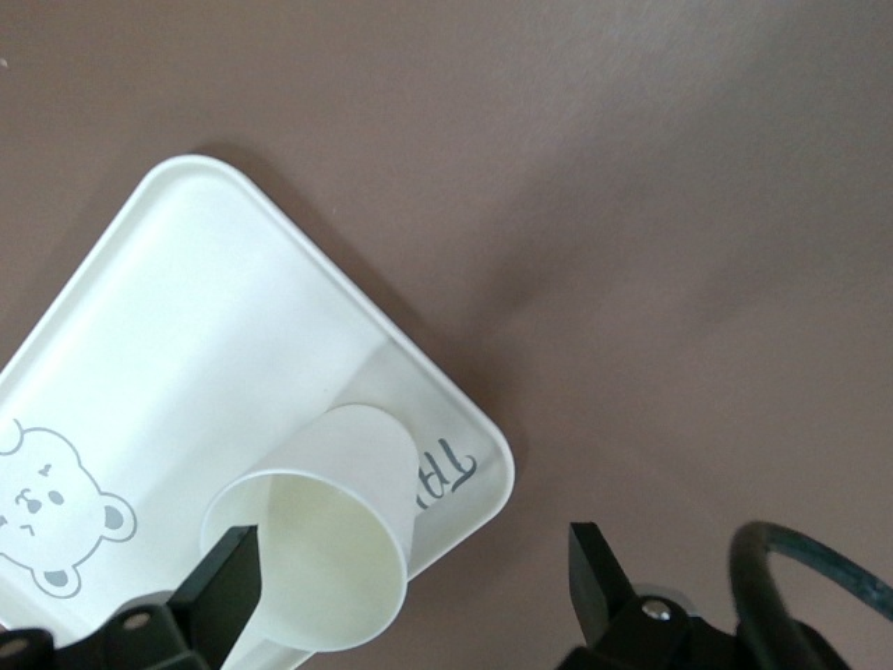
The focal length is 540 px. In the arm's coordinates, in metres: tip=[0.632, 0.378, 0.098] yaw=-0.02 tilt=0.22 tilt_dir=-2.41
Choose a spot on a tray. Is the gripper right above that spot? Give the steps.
Tray: at (205, 331)
Where the gripper would land: (458, 406)
Gap right in the image ≈ -0.126 m
Gap up in the image ≈ 0.035 m
Image right, in the arm's axes = (cos(yaw), sin(yaw)) = (cos(-0.02), sin(-0.02)) = (1.000, -0.020)
Image up, in the arm's axes = (-sin(yaw), cos(yaw)) = (0.020, 1.000)
Move = gap right × image right + gap up × image up = -0.126 × (1.000, -0.020) + 0.035 × (0.020, 1.000) = (-0.125, 0.038) m
Target = tip + move = (0.632, 0.378) + (-0.125, 0.038) = (0.507, 0.416) m
Distance to move = √((-0.125)² + 0.038²) = 0.131 m
Lined up (within 0.02 m)? 0.131 ≥ 0.02, so no
